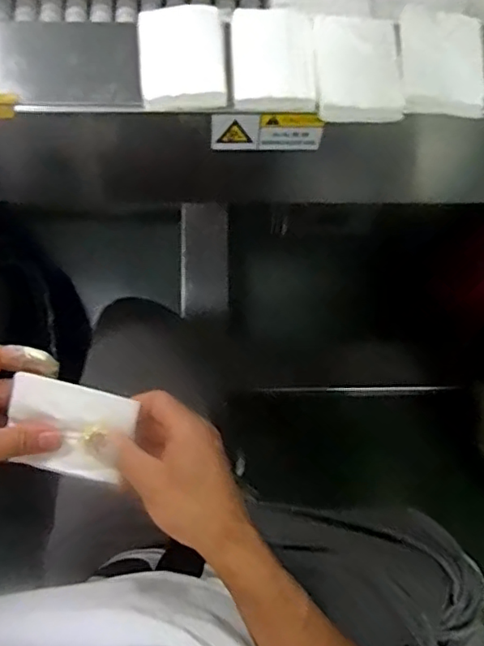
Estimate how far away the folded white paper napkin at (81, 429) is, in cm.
46.3
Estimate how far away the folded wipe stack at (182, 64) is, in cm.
52.2
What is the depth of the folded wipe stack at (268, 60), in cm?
52.0
